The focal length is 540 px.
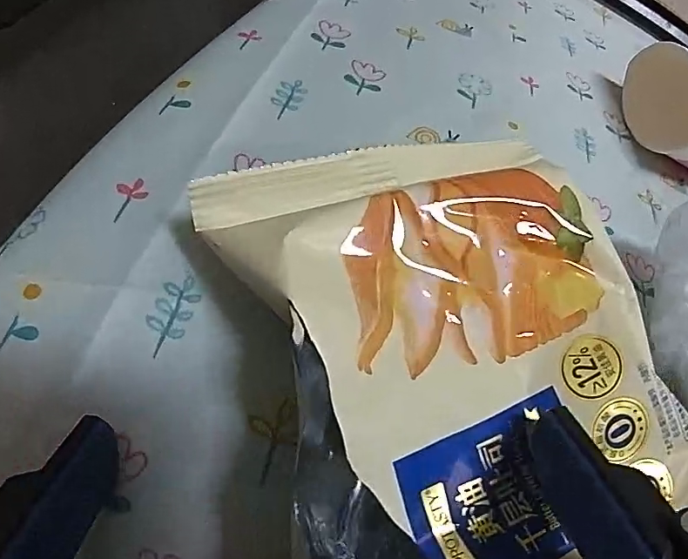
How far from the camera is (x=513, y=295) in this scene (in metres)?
0.12

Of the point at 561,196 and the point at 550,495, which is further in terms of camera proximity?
the point at 561,196

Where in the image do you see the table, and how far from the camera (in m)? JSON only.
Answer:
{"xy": [407, 43], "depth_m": 0.231}

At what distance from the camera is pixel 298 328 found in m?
0.10

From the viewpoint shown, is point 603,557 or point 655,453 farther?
point 655,453

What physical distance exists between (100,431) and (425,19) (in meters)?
0.24

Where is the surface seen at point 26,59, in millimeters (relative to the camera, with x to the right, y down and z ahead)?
(-133, -92, 184)

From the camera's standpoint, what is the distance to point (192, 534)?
10.7 centimetres

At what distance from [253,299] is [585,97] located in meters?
0.21

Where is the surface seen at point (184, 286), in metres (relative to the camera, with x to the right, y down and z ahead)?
(-0.043, 0.002, 0.139)

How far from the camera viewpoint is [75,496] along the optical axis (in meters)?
0.09

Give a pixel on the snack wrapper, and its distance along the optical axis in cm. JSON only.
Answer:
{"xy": [458, 323], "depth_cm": 11.8}

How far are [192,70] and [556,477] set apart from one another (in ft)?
0.60

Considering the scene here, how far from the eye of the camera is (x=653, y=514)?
70mm

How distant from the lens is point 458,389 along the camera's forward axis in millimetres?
109

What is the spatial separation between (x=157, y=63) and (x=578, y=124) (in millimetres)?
247

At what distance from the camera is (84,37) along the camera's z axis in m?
0.21

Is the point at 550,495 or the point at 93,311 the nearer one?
the point at 550,495

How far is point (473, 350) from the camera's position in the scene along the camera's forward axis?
115 millimetres
